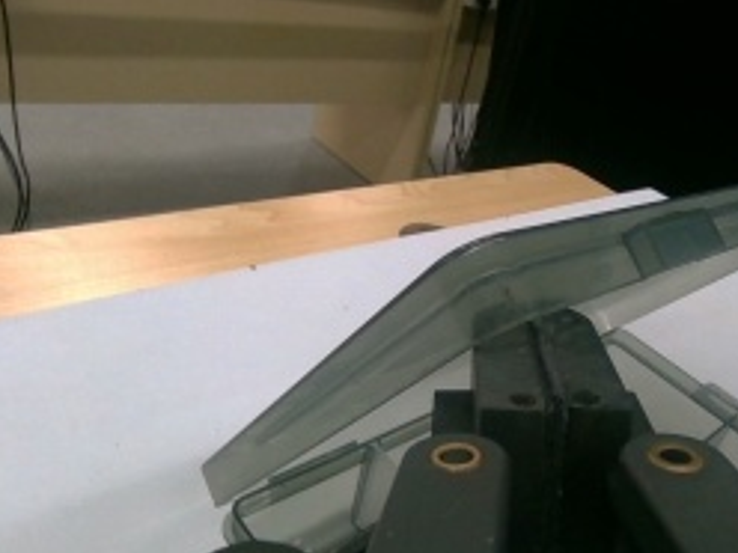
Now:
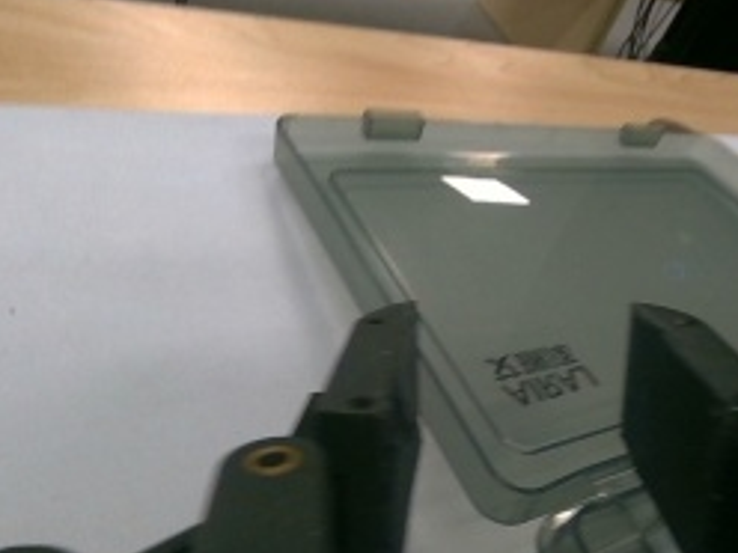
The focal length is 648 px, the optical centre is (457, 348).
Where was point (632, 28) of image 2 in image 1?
[451, 128]
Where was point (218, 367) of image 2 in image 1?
[31, 489]
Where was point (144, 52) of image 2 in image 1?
out of view
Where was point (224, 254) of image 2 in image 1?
[31, 413]
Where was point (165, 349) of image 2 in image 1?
out of view
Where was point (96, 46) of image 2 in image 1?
out of view
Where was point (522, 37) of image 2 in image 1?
[359, 158]
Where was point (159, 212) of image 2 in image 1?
out of view
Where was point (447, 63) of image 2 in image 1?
[224, 225]
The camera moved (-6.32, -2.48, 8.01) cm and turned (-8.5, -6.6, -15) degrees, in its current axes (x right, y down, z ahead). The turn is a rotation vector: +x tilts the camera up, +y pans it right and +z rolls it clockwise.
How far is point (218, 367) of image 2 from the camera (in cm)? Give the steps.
In image 1: (31, 489)
Lens distortion: small
Without the rotation = (31, 489) rotated by (8.5, 6.6, 15) degrees = (125, 289)
Parallax in x = 125 - 218 = -93 px
Pixels from centre = 125 - 457 = -332 px
Depth = (focal length · move right - pixels from centre · move ahead) / parallax = (648 · (-6.32) - (-332) · 8.01) / (-93) = (-4095.36 - (-2659.32)) / (-93) = -1436.04 / (-93) = 15.4 cm
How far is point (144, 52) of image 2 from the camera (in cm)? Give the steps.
In image 1: out of view, so can't triangulate
Depth ≈ 24.3 cm
